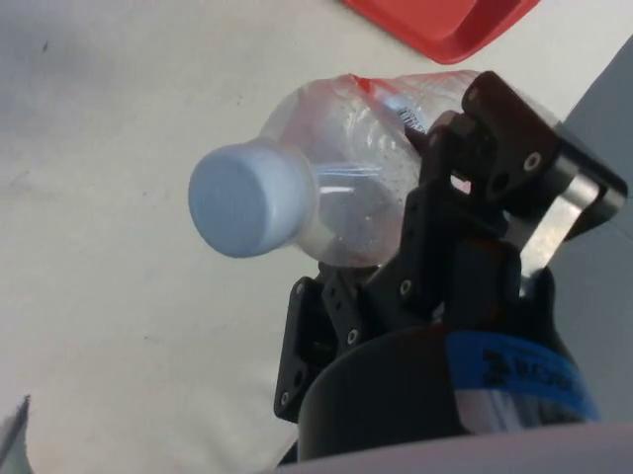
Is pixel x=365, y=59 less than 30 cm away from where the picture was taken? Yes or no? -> no
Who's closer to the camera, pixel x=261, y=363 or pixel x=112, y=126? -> pixel x=112, y=126
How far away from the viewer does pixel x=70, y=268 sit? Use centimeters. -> 43.0
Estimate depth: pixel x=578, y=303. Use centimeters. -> 118.8
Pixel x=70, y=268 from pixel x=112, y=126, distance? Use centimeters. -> 11.7
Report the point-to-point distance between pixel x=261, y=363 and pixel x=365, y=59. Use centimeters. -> 36.1
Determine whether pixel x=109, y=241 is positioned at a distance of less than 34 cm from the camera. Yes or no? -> no
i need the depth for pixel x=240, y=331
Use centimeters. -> 60.0
